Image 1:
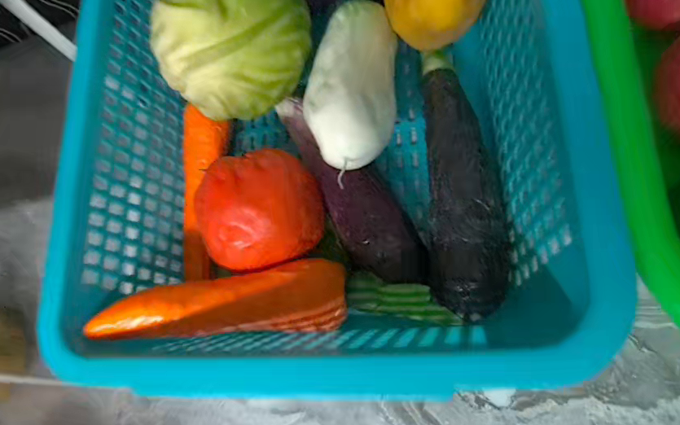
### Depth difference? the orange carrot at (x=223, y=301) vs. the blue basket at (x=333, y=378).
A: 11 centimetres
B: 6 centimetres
B

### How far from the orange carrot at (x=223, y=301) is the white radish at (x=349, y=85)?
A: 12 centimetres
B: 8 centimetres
A

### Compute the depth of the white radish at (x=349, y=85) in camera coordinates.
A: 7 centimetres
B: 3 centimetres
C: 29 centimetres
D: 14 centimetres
C

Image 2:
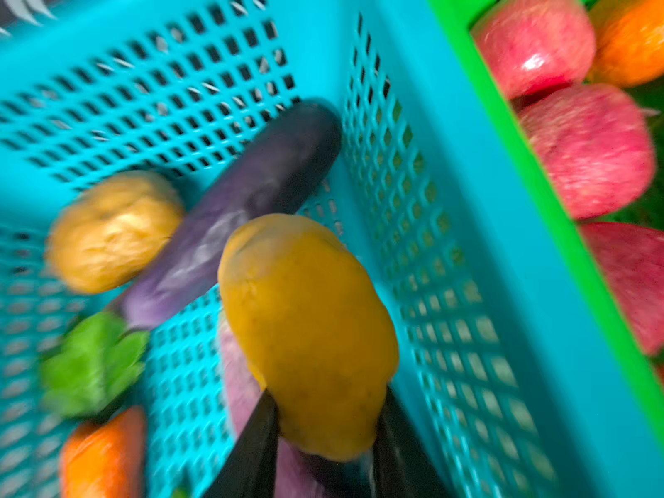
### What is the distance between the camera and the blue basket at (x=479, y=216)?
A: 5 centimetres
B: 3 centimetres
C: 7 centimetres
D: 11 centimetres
C

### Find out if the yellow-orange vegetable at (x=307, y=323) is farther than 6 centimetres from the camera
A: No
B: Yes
B

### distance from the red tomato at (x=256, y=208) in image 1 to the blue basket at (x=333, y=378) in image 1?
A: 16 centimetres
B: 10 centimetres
B

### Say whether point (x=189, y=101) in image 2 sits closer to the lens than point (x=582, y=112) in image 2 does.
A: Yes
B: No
B

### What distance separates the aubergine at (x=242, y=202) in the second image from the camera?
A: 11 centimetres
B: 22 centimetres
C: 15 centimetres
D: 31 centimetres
C

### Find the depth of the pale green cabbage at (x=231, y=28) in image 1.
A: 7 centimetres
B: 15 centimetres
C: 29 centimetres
C

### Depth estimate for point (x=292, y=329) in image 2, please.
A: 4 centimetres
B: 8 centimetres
B

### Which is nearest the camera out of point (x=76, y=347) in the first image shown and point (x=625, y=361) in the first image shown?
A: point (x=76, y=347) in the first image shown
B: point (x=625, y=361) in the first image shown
A

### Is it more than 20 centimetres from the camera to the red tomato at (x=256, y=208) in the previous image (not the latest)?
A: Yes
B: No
A

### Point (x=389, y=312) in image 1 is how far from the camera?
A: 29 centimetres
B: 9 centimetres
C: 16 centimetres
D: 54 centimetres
A

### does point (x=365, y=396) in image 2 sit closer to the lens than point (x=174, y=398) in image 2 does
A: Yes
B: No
A

